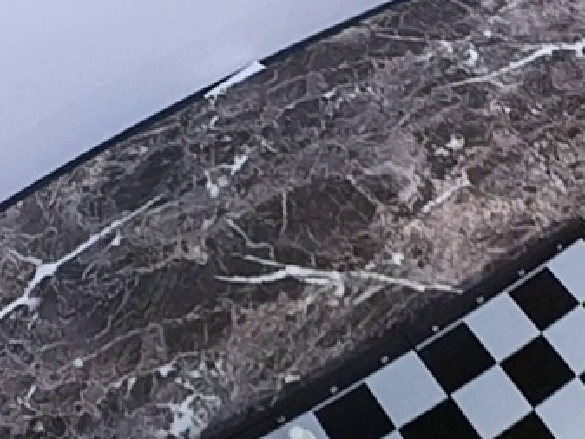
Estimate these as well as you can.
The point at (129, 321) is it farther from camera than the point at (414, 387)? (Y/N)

Y.

